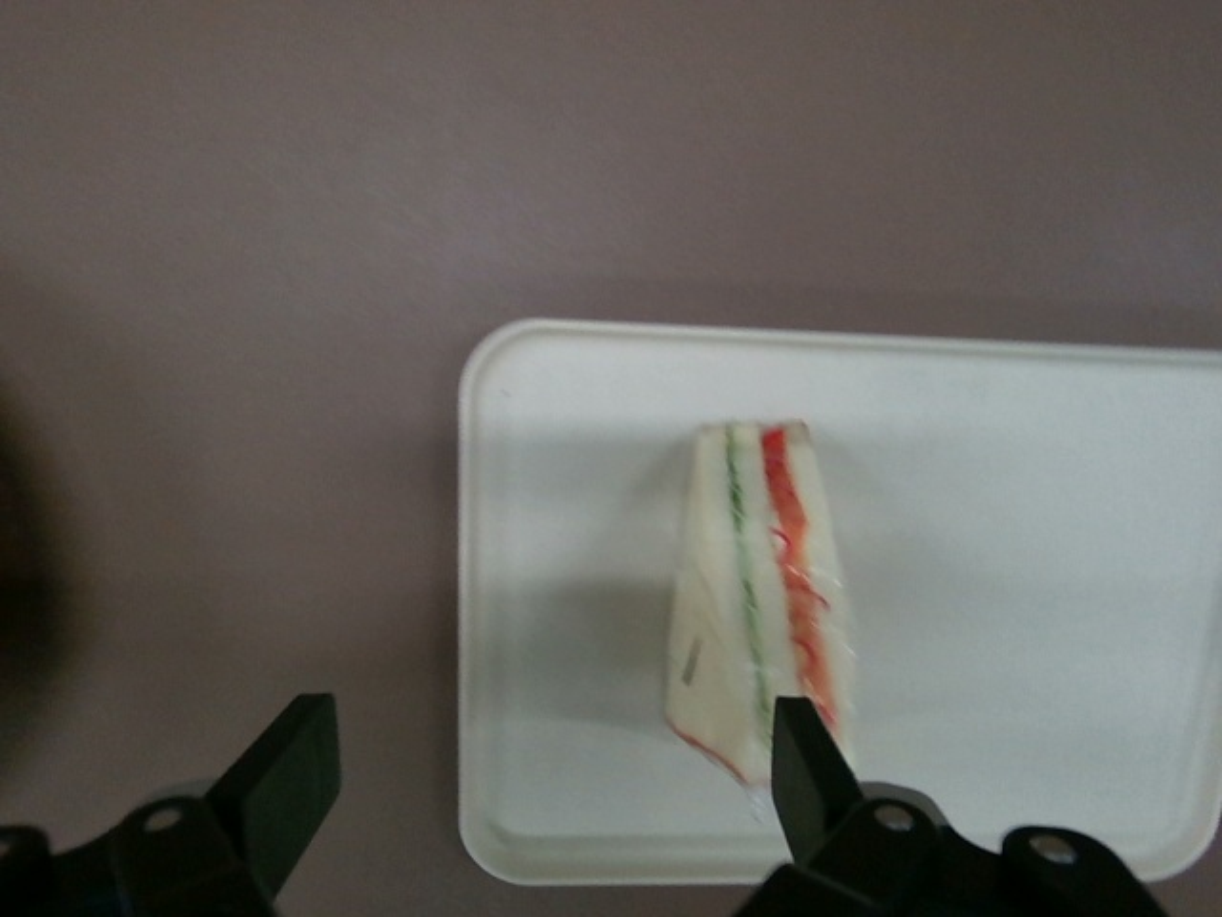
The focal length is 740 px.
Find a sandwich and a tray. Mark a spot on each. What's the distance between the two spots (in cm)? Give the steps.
Sandwich: at (755, 583), depth ≈ 27.9 cm
Tray: at (1032, 495), depth ≈ 34.3 cm
Difference in the image plane ≈ 14.4 cm
Depth difference = 34.3 − 27.9 = 6.4 cm
Total distance = √(difference in the image plane² + depth difference²) = √(14.4² + 6.4²) = 15.8 cm
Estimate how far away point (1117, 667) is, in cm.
36.2
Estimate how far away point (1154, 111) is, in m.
0.315
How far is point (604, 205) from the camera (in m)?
0.310
